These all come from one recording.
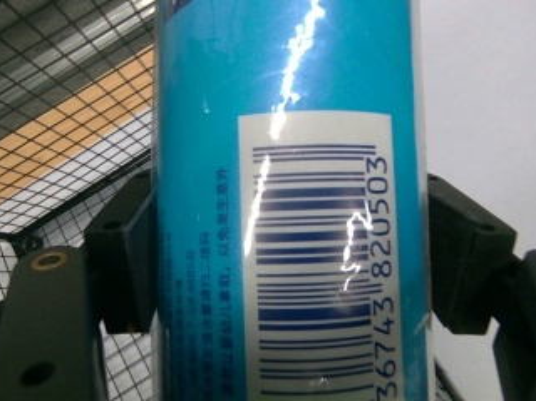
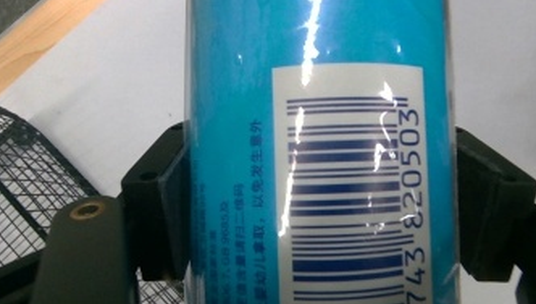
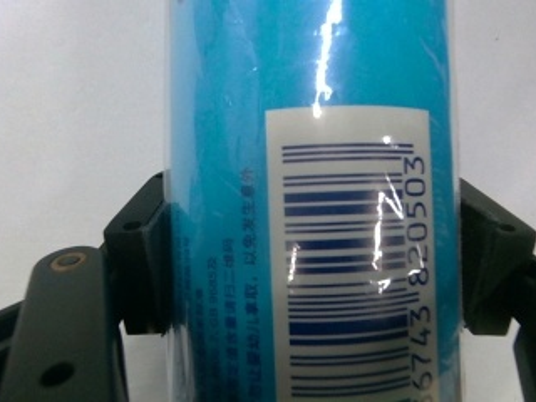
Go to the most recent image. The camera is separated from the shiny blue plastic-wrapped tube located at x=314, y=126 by 6 cm.
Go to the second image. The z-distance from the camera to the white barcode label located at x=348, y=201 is 6 cm.
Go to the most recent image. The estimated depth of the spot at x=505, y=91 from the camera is 13 cm.
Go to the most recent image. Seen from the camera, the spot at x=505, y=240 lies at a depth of 7 cm.
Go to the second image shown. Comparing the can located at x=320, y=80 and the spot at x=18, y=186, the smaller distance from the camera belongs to the can located at x=320, y=80.
